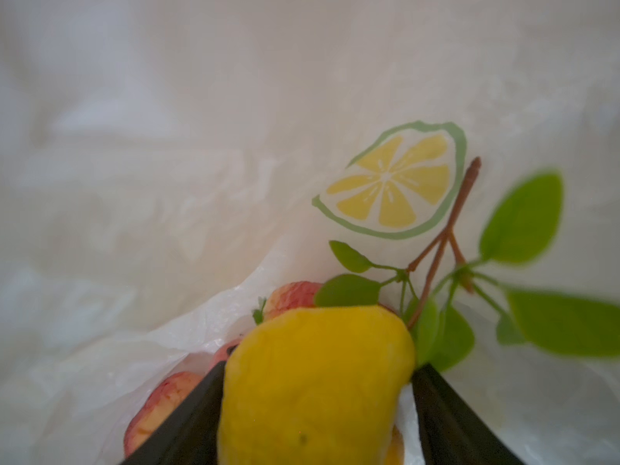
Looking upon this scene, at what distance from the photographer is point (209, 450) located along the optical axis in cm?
8.0

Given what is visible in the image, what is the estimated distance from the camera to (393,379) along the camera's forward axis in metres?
0.075

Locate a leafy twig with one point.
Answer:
(441, 242)

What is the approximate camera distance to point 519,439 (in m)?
0.106

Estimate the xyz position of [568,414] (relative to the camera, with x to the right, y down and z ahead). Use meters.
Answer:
(0.103, 0.068, 0.100)

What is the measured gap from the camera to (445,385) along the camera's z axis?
0.078m

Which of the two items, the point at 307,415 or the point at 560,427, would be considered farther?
the point at 560,427

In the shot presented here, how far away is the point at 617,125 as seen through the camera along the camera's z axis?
0.110 m

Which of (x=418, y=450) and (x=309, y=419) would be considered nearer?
(x=309, y=419)

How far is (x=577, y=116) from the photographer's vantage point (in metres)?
0.117

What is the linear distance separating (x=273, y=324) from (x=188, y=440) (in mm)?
33

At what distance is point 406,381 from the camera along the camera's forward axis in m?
0.080

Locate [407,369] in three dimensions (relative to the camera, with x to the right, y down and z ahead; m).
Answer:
(0.030, 0.039, 0.080)

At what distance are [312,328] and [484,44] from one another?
0.175 metres

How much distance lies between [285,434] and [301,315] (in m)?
0.028

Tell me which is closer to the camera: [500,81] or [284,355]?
[284,355]

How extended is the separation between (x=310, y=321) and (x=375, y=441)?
33 millimetres

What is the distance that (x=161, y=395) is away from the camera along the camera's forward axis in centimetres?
15.6

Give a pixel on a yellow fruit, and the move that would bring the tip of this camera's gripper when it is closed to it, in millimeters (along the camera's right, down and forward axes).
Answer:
[316,383], offset (-2, -11, -25)
